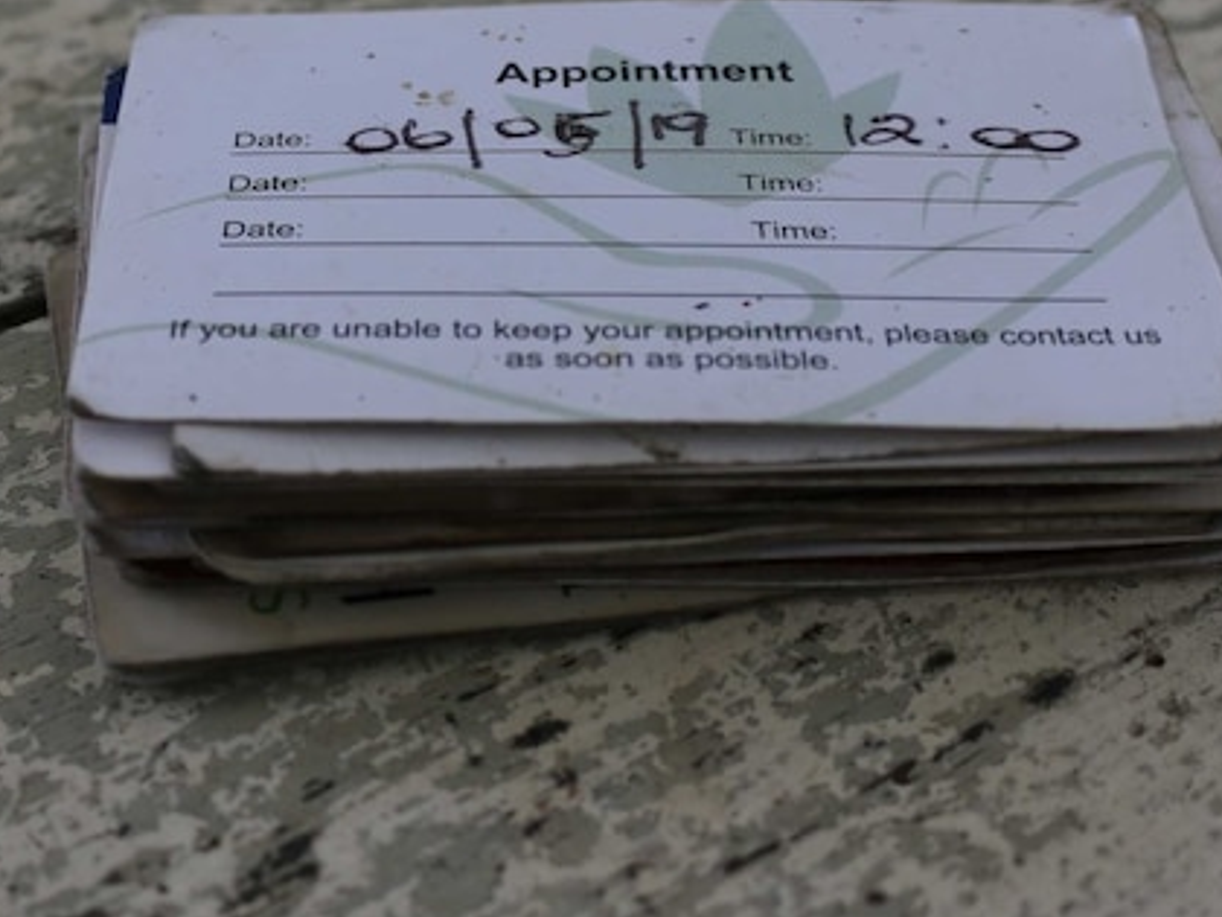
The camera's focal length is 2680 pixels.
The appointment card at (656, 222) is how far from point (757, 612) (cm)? 3.1 cm
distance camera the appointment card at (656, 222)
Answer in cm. 20.5 cm
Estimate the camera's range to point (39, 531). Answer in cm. 21.1 cm
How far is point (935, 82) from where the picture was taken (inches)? 8.6 in
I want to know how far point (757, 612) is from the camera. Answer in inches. 8.1 in
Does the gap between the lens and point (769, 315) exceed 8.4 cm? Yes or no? yes
